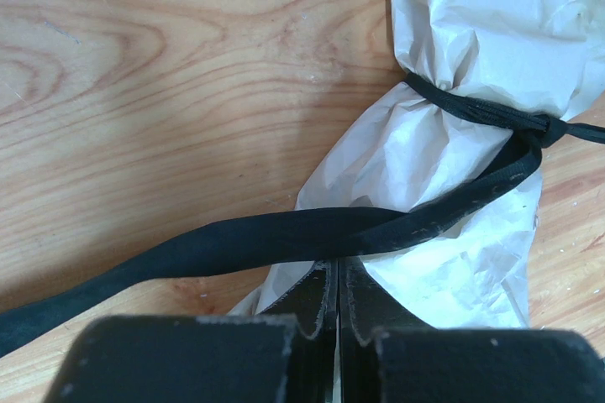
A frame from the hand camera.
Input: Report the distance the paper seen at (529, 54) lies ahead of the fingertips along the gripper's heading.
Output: Estimated 0.034 meters.
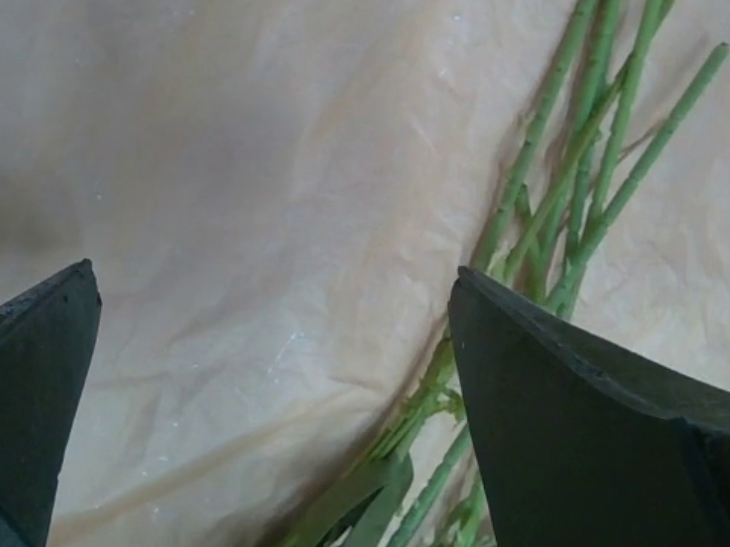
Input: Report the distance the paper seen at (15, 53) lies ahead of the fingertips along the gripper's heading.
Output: Estimated 0.054 meters.
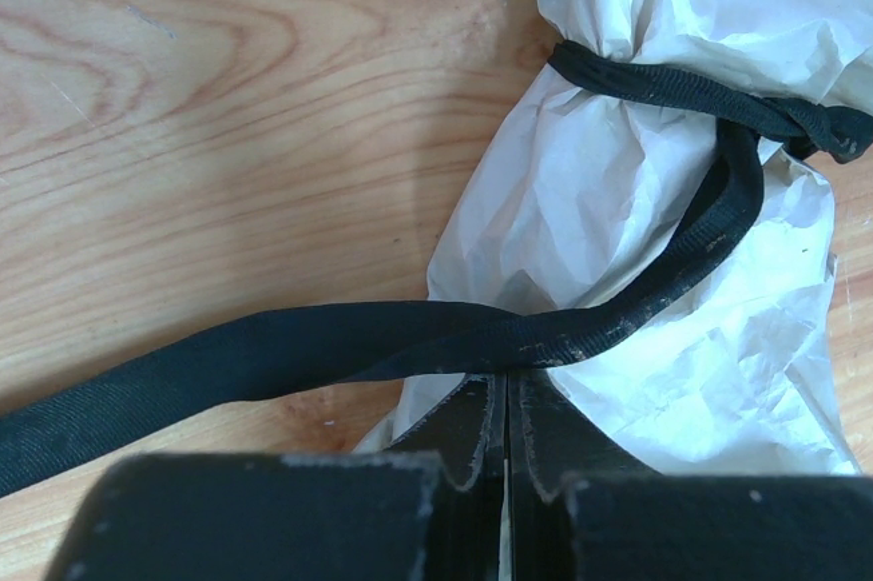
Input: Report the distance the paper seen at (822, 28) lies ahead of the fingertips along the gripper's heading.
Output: Estimated 0.024 meters.
